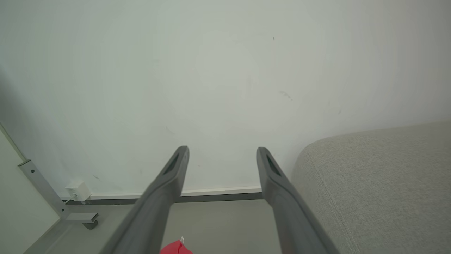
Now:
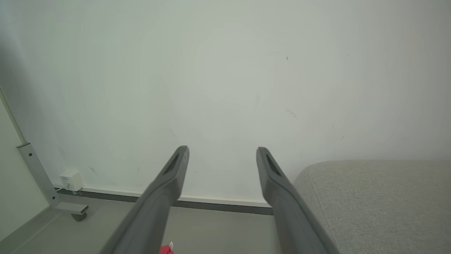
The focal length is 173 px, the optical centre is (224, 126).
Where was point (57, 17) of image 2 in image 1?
[36, 30]
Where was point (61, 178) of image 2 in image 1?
[67, 190]
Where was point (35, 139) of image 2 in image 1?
[34, 155]
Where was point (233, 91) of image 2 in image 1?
[224, 80]
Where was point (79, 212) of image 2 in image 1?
[89, 220]
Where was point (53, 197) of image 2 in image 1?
[63, 209]
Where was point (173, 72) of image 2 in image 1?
[160, 69]
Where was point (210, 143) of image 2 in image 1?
[208, 135]
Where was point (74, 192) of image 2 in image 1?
[82, 201]
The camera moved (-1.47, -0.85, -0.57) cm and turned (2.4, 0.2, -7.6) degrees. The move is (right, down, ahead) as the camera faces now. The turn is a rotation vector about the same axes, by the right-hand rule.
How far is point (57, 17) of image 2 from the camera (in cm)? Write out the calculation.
In image 1: (36, 30)
Lens distortion: too large to triangulate
Depth by eye ≈ 55.4 cm
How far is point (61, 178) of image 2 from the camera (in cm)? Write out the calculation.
In image 1: (67, 190)
Lens distortion: too large to triangulate
Depth by eye ≈ 79.2 cm
